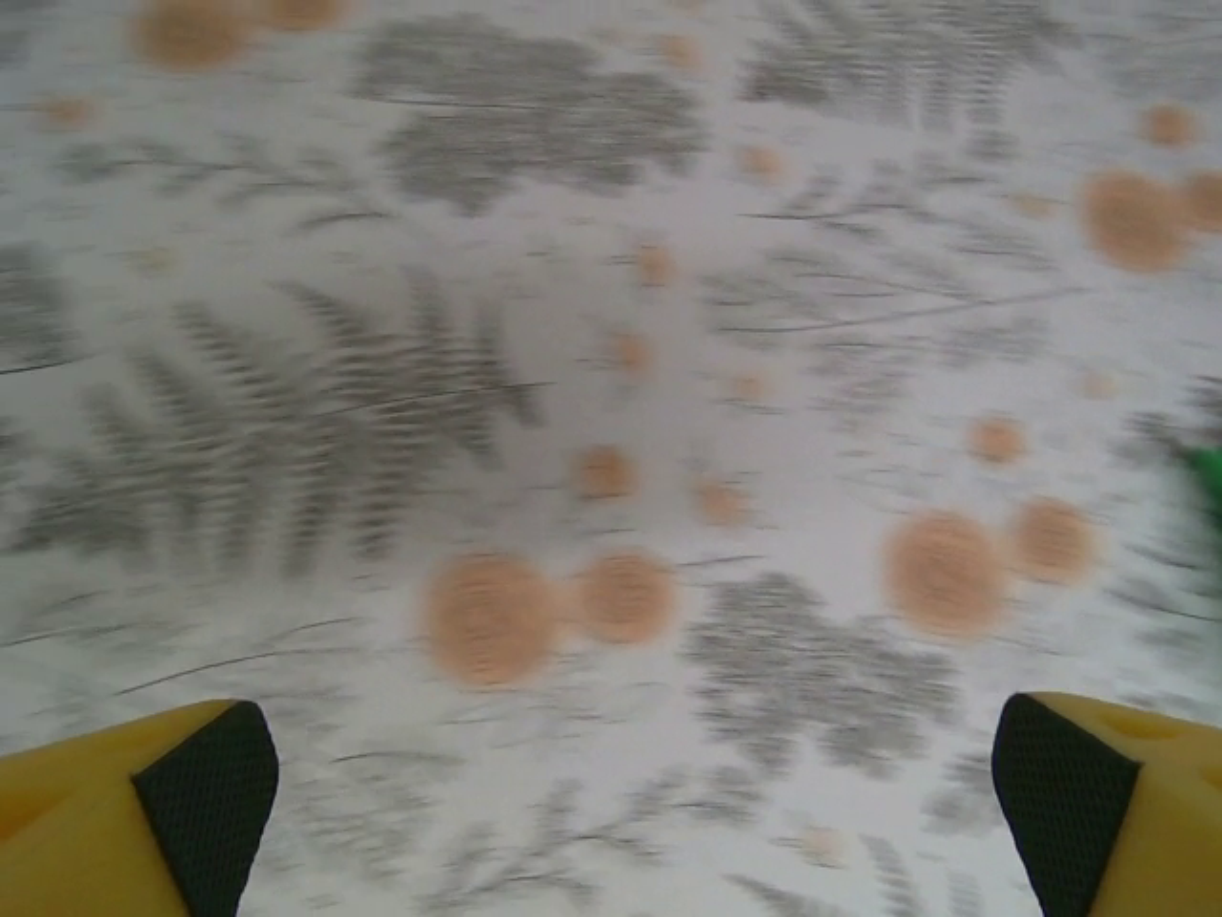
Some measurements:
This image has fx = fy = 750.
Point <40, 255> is 0 millimetres above the table.
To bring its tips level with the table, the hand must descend 131 millimetres.
